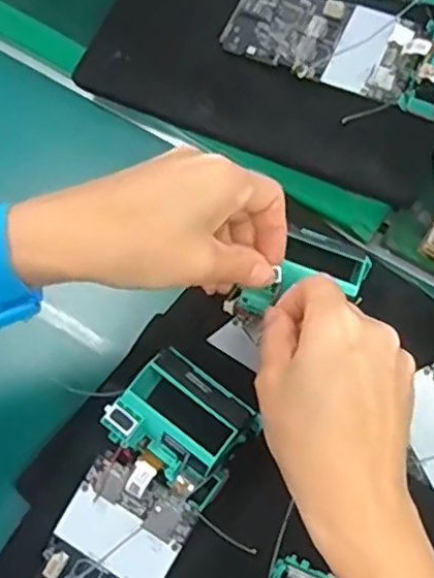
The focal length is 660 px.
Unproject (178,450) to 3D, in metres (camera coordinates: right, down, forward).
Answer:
(-0.020, 0.086, 0.348)

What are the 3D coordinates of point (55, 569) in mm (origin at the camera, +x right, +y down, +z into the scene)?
(-88, 155, 369)

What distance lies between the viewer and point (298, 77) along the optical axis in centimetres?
45.0

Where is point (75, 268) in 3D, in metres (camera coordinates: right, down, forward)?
(-0.061, -0.008, 0.297)

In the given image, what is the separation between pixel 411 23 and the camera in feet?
1.472

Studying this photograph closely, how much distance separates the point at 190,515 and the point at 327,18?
0.342 meters

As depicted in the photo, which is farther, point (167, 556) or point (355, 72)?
point (355, 72)

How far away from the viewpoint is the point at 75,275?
0.298 m

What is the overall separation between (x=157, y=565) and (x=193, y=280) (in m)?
0.162

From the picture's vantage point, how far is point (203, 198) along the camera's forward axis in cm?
31.3

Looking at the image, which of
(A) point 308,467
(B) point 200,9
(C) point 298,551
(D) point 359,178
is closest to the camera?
(A) point 308,467

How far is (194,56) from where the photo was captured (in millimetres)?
466

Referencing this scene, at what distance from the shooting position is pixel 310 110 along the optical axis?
0.441 meters

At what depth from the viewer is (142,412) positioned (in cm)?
35.2

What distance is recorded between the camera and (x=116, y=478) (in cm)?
37.1

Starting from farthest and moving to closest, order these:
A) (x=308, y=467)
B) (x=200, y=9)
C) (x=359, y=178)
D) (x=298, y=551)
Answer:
(x=200, y=9) > (x=359, y=178) > (x=298, y=551) > (x=308, y=467)

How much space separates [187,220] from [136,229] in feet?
0.080

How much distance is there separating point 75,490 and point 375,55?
33.9 cm

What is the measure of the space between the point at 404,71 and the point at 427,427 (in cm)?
23.6

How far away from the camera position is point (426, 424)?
37.7cm

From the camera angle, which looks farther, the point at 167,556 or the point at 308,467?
the point at 167,556

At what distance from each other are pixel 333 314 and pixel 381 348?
0.028m

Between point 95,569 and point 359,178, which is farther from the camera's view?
point 359,178
